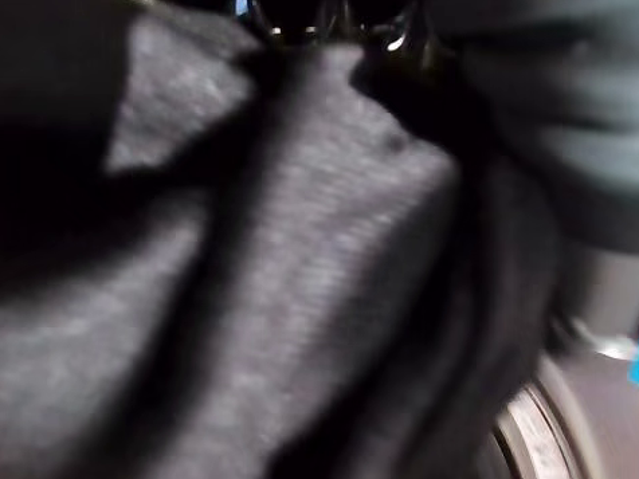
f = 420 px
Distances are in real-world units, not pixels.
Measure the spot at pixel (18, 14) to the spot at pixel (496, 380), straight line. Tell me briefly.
My estimate is 10.4 cm.
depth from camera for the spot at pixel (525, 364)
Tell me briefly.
It's about 7.9 cm away.
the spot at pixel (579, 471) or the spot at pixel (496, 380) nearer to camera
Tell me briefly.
Closer: the spot at pixel (496, 380)
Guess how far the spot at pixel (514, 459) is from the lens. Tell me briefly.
It's about 30.5 cm away.
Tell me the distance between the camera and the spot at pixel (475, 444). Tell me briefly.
The spot at pixel (475, 444) sits about 8.5 cm away.
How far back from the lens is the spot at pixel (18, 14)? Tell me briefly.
Depth: 7.1 cm.
